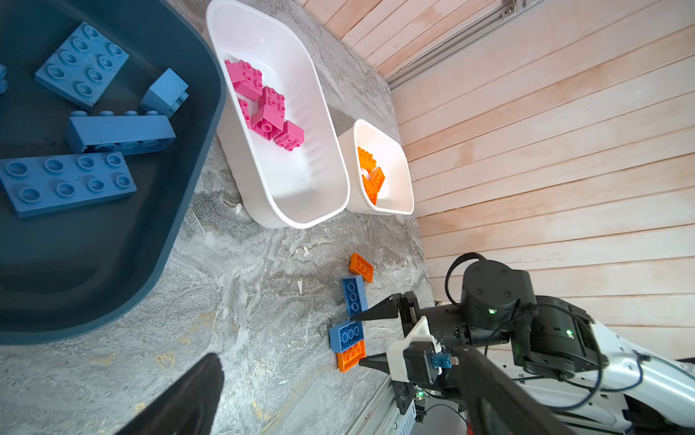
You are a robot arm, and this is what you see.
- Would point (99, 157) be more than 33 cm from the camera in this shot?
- no
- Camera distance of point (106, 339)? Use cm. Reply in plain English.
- Roughly 18.7 cm from the viewpoint.
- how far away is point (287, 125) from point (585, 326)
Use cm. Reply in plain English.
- Somewhere around 45.3 cm.
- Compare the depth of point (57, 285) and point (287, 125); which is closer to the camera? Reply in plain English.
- Point (57, 285), I think.
